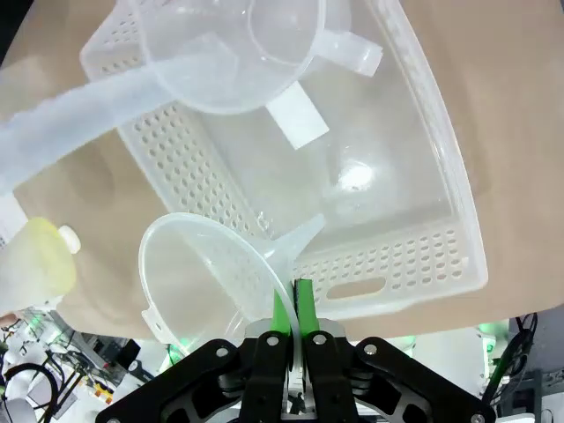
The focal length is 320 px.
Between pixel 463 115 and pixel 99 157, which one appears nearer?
pixel 463 115

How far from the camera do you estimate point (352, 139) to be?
25.1cm

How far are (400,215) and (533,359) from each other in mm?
1639

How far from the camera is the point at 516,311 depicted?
27.9 centimetres

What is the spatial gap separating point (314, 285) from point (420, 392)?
0.21 meters

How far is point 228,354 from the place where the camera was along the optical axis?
0.09m

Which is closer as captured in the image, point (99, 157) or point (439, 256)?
point (439, 256)

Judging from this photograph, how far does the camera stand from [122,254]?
450mm

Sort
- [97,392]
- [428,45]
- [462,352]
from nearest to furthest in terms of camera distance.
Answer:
[428,45] < [462,352] < [97,392]

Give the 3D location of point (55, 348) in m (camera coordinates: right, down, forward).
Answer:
(-1.321, 0.778, 1.394)

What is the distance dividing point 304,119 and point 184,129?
0.354ft

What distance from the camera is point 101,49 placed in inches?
7.99

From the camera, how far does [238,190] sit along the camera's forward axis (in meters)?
0.31

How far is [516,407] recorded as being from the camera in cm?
111.0

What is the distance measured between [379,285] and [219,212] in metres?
0.15

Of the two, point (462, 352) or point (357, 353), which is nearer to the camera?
point (357, 353)

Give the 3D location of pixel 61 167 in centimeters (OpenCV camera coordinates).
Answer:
(-33.9, -7.0, 39.9)

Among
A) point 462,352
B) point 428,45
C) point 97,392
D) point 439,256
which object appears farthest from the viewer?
point 97,392

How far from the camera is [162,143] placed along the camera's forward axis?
252 millimetres

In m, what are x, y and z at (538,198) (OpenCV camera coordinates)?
(0.220, -0.013, 0.215)

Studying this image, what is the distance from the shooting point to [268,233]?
331mm

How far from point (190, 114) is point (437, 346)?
493 millimetres

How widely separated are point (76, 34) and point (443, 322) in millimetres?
541
